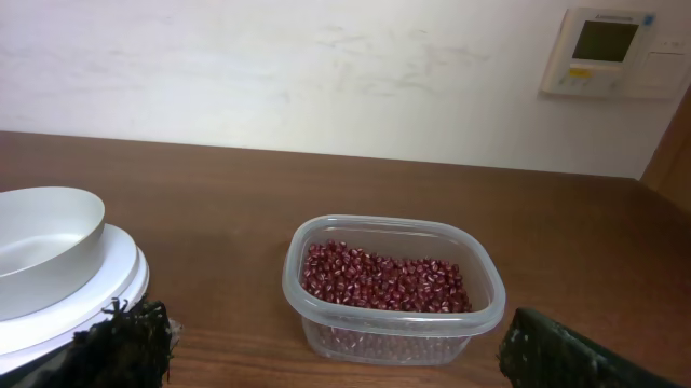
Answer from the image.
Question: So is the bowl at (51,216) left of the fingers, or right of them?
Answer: left

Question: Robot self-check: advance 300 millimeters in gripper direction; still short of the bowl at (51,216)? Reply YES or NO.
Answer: NO

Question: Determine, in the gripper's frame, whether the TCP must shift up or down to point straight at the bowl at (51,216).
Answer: down

